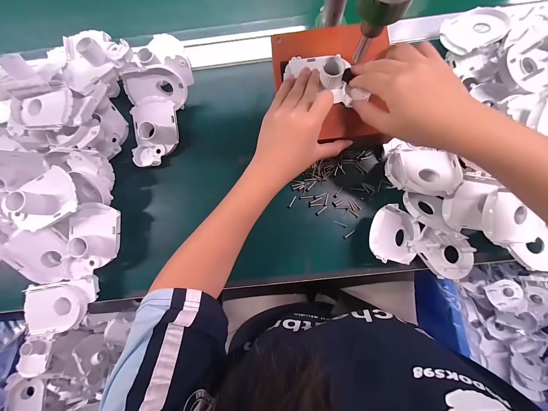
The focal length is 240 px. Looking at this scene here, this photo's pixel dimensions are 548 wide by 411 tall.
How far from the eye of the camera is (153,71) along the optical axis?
33.6cm

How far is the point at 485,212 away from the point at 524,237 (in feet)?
0.228

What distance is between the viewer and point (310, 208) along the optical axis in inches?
13.80

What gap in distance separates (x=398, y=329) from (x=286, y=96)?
0.289m

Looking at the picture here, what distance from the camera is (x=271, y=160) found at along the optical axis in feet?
0.885

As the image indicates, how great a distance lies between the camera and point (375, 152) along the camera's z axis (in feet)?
1.169

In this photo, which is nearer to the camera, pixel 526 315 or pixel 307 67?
pixel 307 67

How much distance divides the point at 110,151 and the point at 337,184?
0.345 m

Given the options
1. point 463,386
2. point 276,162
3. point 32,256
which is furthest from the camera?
point 32,256

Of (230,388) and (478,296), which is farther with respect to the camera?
(478,296)

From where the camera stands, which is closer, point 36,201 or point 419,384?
point 419,384

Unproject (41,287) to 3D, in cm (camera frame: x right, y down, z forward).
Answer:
(-31.0, 11.0, 31.6)

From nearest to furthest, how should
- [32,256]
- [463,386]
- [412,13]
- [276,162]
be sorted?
[463,386], [276,162], [32,256], [412,13]

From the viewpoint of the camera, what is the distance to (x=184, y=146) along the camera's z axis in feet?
1.207

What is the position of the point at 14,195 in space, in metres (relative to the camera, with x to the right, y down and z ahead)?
(-0.307, -0.012, 0.279)

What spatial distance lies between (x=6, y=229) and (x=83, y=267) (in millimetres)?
111

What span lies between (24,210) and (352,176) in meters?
0.428

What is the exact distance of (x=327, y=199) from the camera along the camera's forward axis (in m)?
0.350

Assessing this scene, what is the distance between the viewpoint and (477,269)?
2.175 feet

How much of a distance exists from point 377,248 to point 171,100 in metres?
0.360

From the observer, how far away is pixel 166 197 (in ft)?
1.195

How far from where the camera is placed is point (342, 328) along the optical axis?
0.871ft

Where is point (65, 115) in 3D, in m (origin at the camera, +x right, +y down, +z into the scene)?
(-0.278, -0.119, 0.315)
